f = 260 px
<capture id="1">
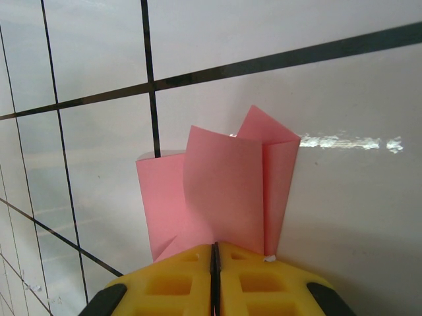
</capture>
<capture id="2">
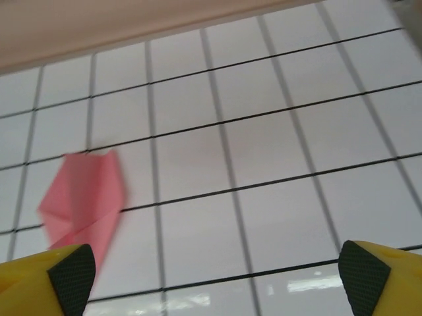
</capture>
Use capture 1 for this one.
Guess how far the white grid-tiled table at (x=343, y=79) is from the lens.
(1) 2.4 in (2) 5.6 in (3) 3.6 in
1
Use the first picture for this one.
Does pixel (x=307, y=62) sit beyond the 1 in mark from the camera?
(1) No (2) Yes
2
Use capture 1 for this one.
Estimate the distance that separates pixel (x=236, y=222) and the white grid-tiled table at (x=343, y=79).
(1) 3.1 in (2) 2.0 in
2
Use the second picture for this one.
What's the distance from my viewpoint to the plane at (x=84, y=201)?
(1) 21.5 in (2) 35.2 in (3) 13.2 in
3
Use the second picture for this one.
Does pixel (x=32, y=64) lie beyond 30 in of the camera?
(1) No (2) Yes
1
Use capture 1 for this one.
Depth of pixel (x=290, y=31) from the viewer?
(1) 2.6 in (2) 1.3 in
1
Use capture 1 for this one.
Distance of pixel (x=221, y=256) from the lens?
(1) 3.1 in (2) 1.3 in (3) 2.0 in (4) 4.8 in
1
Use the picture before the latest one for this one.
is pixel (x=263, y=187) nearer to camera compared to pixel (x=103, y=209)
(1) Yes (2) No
1
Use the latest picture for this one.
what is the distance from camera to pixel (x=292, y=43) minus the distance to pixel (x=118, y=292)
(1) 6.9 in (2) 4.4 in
2
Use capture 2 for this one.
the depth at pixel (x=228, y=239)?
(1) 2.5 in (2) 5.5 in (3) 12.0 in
3
